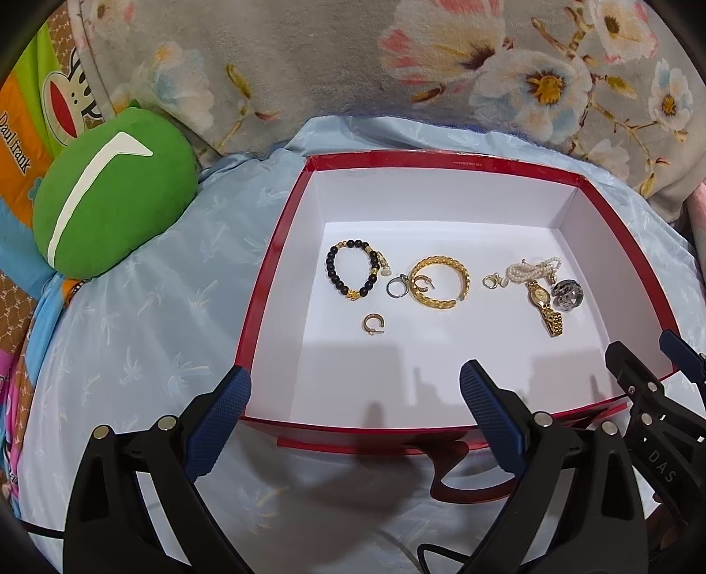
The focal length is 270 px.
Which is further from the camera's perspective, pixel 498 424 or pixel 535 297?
pixel 535 297

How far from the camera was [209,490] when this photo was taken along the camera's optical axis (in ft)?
0.475

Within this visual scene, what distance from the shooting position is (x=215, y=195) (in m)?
0.364

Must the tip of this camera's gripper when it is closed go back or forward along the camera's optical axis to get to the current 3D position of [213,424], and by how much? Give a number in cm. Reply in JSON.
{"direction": "back", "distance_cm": 5.8}

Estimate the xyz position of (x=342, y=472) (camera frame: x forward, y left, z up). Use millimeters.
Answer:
(158, 7, -130)

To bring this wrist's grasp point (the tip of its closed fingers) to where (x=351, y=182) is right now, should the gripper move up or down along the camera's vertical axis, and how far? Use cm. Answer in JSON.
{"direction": "up", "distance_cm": 14.4}

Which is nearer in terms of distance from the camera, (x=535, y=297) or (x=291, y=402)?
(x=291, y=402)

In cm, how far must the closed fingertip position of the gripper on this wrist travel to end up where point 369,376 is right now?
8.3

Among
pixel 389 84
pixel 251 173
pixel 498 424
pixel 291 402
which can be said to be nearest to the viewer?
pixel 498 424

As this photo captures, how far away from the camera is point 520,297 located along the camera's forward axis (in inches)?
9.11

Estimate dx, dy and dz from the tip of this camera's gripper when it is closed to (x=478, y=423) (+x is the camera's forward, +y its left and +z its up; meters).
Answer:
(-0.044, -0.049, -0.018)

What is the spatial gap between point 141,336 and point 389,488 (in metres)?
0.291

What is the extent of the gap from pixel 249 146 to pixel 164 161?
6.23 inches

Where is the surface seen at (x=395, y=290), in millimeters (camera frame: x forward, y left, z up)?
(251, -39, -3)

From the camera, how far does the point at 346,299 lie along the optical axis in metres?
0.250

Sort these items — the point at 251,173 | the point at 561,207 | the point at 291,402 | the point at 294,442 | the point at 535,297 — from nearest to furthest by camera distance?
1. the point at 294,442
2. the point at 291,402
3. the point at 535,297
4. the point at 561,207
5. the point at 251,173

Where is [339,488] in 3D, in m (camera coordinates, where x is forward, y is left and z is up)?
(0.150, 0.010, -0.140)

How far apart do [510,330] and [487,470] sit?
125 millimetres

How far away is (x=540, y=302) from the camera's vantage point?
0.724ft

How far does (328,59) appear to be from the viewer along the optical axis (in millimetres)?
286

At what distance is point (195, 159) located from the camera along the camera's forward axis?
40.8cm

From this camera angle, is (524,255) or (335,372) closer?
(335,372)

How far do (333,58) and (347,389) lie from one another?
1.354 feet

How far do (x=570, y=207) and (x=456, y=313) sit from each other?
22.2cm

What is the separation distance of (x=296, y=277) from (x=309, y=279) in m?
0.033

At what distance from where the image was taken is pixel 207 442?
0.067 m

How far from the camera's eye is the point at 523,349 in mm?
202
